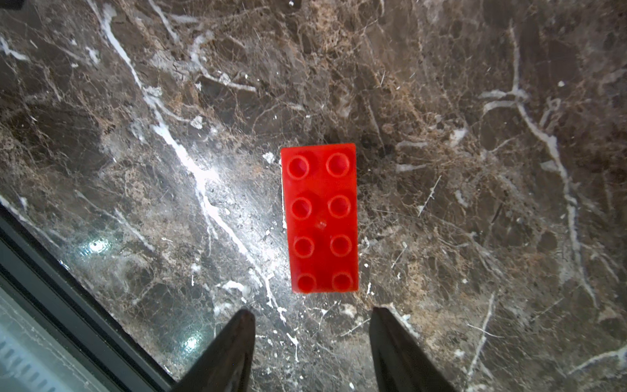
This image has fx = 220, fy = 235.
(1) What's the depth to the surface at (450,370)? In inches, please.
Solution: around 8.2 in
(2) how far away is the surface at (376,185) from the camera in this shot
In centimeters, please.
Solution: around 18.0 cm
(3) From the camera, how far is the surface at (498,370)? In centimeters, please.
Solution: around 20.6 cm
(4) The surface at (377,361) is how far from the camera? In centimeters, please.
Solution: around 9.0 cm
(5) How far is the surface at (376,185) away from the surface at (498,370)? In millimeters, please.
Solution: around 204 mm
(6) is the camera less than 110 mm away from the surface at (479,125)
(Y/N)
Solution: N
